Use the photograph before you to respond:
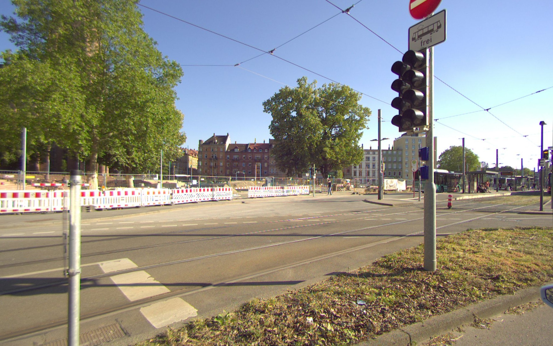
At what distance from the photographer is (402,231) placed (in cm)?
828

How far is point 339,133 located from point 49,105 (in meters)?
44.7

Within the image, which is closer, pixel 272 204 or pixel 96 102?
pixel 272 204

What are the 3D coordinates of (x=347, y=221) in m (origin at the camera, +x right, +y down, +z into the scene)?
(2.51, 1.61, 10.38)

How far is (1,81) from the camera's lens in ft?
75.7

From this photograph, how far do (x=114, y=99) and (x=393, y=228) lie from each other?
88.5ft

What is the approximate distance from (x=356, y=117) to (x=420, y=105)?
60243mm

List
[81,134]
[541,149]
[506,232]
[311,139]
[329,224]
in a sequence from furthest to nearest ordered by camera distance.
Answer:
[311,139], [81,134], [541,149], [329,224], [506,232]

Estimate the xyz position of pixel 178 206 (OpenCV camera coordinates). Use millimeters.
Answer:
(-5830, 1757, 16481)

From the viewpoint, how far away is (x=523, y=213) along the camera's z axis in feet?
43.6

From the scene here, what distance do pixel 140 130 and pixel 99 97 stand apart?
216 inches

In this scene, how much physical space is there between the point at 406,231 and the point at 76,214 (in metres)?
12.7

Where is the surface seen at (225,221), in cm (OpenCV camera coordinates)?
(-189, 157, 1008)

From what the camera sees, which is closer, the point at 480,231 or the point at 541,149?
the point at 480,231

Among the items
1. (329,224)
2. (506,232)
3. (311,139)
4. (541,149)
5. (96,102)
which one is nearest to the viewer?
(506,232)

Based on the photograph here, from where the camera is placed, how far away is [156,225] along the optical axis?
9224 mm

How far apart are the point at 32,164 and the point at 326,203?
3238 inches

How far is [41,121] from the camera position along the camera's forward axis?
983 inches

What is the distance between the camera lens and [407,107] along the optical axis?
421 cm

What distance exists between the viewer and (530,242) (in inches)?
247

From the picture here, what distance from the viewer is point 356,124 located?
59.7 metres

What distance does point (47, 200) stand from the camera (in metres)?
19.4

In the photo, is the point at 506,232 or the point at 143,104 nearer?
the point at 506,232
